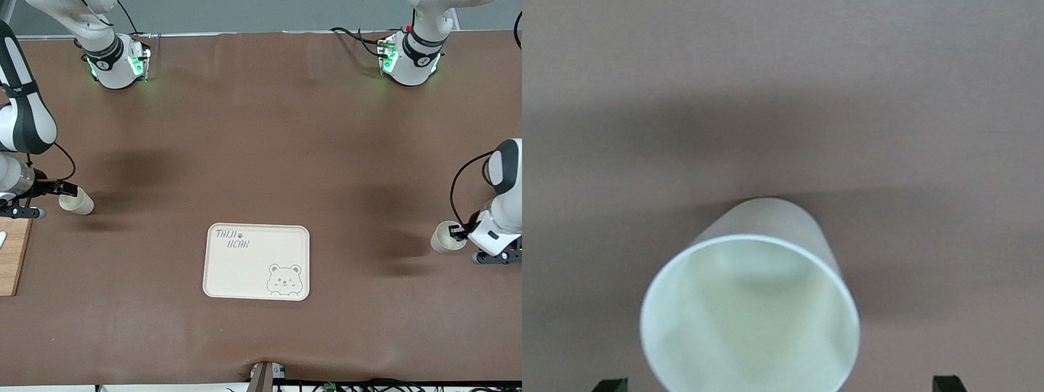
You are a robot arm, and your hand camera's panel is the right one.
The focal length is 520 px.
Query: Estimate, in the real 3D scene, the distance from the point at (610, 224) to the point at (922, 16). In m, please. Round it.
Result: 0.18 metres
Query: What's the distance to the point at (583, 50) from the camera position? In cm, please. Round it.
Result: 23 centimetres
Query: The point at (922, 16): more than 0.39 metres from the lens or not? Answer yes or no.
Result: No
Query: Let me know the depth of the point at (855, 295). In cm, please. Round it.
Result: 26 centimetres
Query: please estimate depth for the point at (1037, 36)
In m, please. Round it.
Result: 0.22 metres
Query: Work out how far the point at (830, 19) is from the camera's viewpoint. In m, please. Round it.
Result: 0.22 metres
